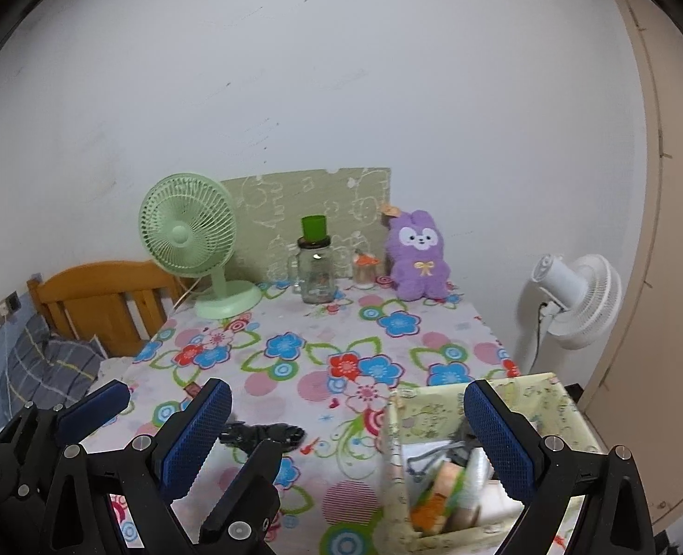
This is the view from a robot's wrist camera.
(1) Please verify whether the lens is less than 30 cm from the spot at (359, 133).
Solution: No
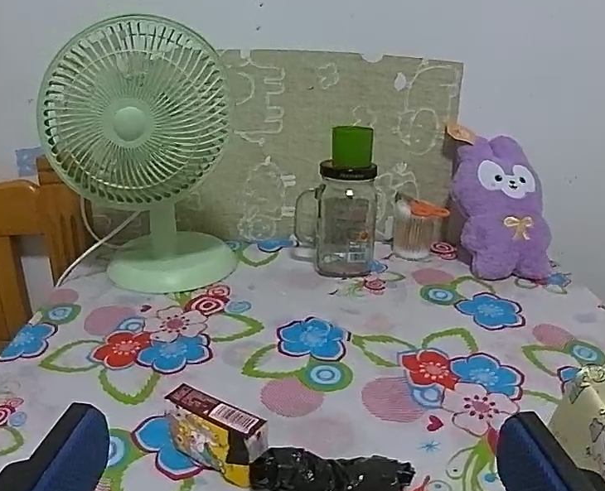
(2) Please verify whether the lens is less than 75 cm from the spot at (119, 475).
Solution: Yes
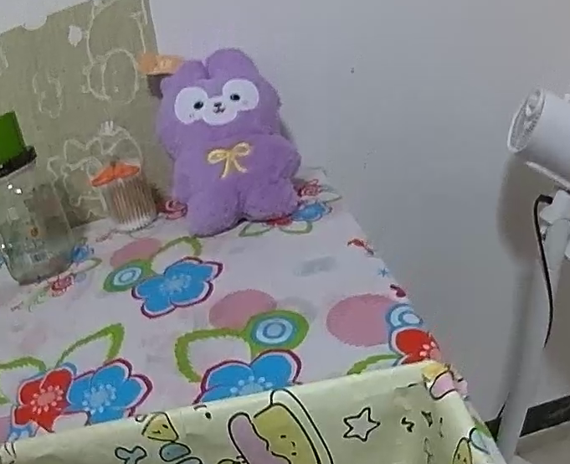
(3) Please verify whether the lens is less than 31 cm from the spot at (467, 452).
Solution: Yes
